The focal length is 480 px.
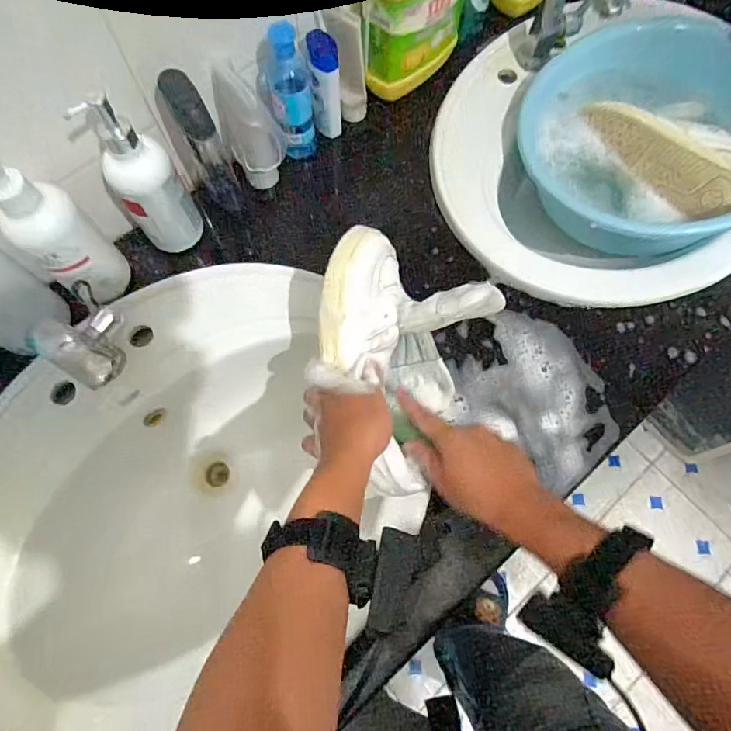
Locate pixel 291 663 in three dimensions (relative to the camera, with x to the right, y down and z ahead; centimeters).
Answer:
(-4.0, 15.9, 25.6)

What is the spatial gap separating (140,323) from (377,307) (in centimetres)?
28.2

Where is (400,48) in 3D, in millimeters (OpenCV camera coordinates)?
(43, -388, 588)

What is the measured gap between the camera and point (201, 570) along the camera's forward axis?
1.949 feet

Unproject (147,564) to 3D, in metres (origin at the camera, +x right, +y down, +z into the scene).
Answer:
(-0.259, 0.236, 0.570)

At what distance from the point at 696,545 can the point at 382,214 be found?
46.50 inches

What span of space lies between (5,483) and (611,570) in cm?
58.3

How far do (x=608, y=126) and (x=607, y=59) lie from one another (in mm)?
138

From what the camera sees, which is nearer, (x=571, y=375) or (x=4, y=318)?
(x=4, y=318)

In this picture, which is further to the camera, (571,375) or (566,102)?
(566,102)

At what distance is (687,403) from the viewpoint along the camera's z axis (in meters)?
1.198

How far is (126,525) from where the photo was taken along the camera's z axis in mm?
573

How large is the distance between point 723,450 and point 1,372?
5.114 ft

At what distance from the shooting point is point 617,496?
1251mm

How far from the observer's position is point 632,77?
2.223 feet

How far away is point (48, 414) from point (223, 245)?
0.287m

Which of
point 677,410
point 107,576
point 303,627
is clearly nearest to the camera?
point 303,627

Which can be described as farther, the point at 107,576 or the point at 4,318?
the point at 107,576

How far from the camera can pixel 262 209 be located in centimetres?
63.7

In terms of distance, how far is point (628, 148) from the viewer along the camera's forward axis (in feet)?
2.045

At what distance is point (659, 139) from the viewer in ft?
1.931

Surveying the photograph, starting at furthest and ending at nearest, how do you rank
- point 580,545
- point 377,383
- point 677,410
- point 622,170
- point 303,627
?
point 677,410, point 622,170, point 377,383, point 580,545, point 303,627

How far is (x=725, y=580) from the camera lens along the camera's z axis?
118.5cm
